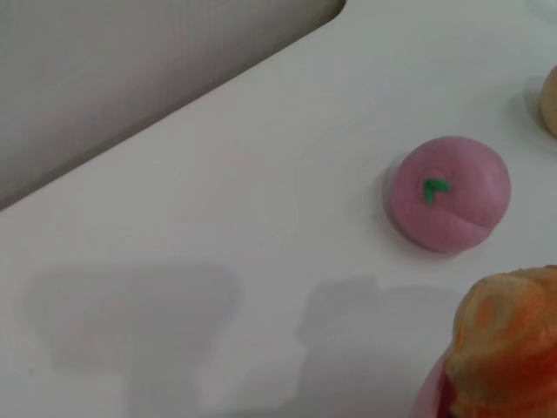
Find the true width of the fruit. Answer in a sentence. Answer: The fruit is approximately 6.1cm in width.
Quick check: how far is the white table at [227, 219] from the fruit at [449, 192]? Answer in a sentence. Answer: A straight line from the white table to the fruit would be 12.2cm long.
